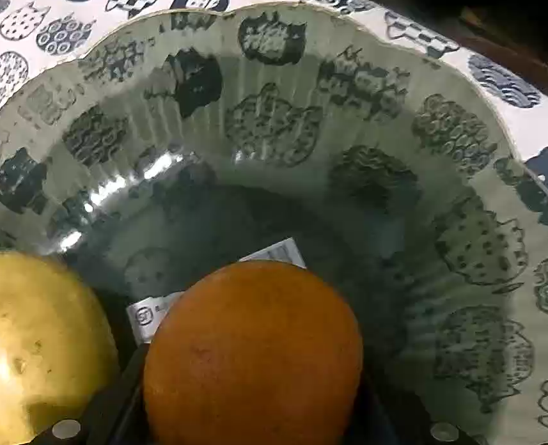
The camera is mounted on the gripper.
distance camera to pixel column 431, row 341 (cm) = 13.4
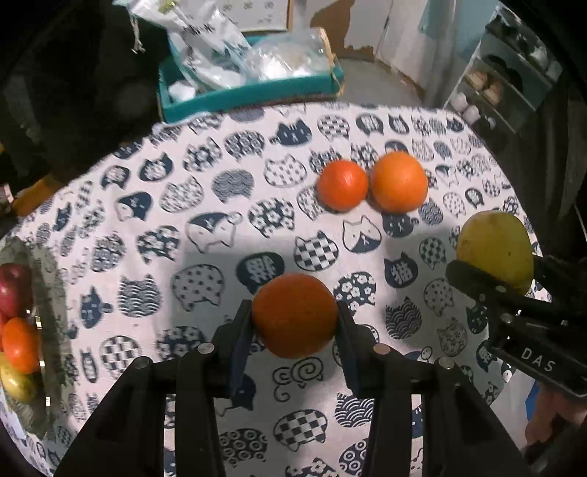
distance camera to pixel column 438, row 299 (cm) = 18.4
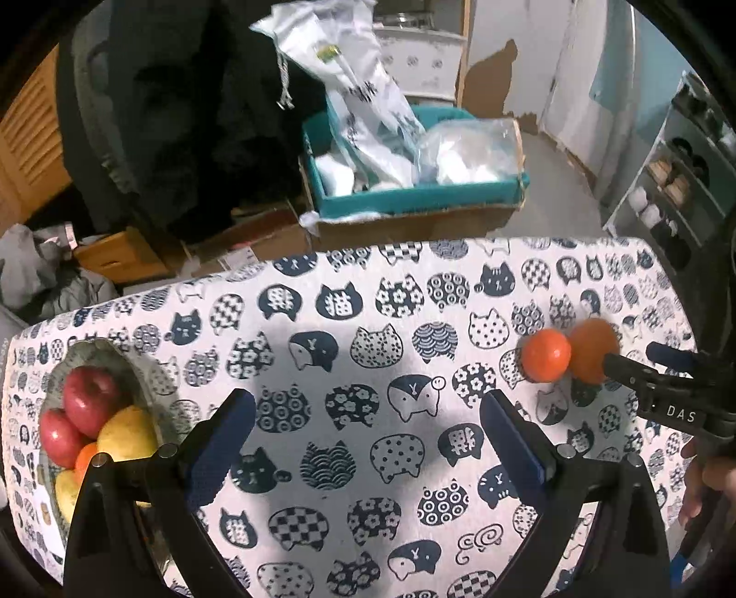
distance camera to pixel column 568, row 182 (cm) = 103.0
